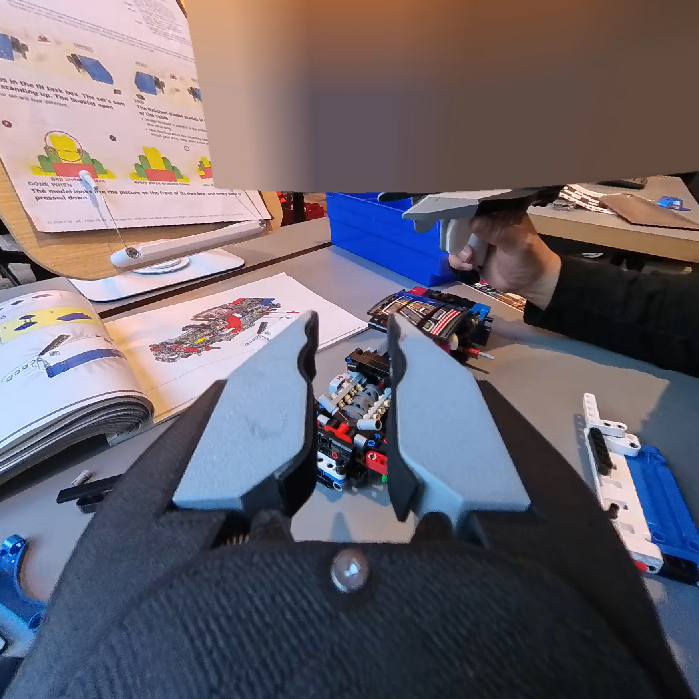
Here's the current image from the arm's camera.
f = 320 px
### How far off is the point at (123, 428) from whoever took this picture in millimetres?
~239 mm

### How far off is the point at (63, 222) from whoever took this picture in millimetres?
~324 mm

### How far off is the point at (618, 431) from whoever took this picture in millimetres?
~236 mm

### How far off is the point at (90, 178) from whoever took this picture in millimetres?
~339 mm

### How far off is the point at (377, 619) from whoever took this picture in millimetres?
~45 mm

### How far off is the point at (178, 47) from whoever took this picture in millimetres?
~442 mm

